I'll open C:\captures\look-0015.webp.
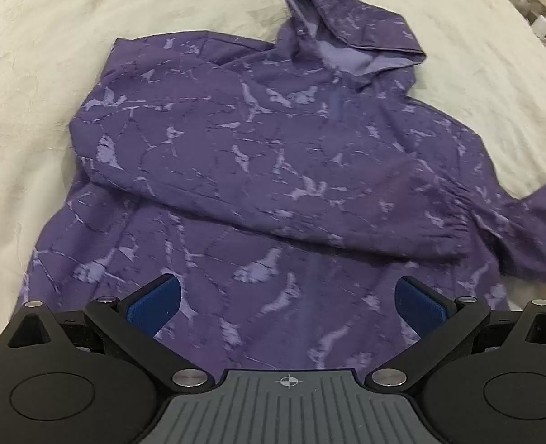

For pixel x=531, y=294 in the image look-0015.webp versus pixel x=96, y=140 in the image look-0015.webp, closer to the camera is pixel x=96, y=140 in the image look-0015.webp.
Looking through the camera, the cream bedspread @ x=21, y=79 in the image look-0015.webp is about 25.0 cm away.
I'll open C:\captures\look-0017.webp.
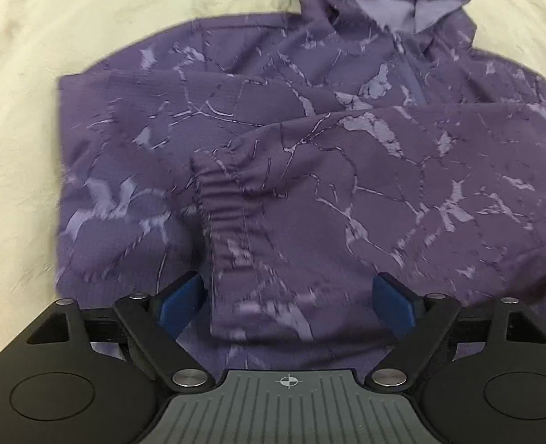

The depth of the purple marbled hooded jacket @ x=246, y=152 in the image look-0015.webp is 28.5 cm.
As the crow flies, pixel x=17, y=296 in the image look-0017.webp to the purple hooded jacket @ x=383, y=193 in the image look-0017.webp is 19.2 cm.
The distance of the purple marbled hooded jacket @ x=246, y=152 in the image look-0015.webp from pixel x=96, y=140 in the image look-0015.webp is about 13.1 cm.
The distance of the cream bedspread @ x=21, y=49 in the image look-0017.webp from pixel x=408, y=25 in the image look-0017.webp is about 34.5 cm.
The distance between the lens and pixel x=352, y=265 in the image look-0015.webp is 26.6 cm.
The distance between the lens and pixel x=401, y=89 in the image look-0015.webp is 36.6 cm.
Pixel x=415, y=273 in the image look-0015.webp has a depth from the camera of 26.9 cm.
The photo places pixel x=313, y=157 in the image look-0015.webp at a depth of 30.2 cm.
